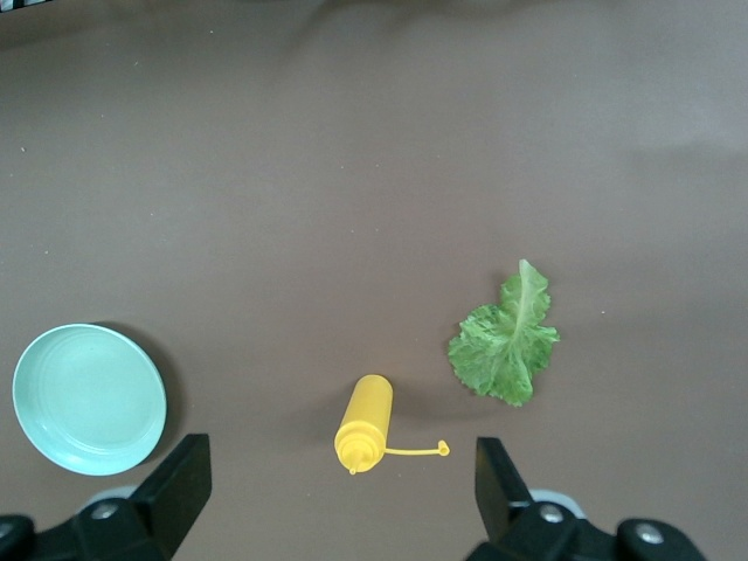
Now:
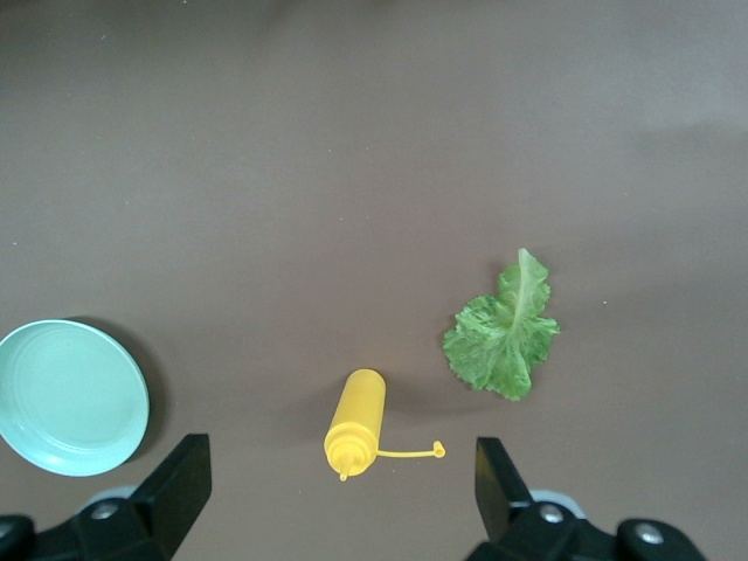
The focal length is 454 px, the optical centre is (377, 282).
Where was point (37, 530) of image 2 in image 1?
on the gripper
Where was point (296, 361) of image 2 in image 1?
[307, 366]
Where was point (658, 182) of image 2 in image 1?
[652, 199]
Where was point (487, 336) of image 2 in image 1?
[490, 343]
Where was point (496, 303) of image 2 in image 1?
[498, 312]
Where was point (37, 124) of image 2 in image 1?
[73, 142]
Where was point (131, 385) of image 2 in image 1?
[150, 387]
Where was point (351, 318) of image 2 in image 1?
[360, 325]
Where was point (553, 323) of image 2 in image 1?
[553, 331]
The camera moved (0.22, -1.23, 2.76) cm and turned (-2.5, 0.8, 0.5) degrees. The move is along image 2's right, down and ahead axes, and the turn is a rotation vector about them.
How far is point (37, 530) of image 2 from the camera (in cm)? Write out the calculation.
In image 1: it moves with the camera, so can't triangulate
Depth by eye ~ 59.5 cm
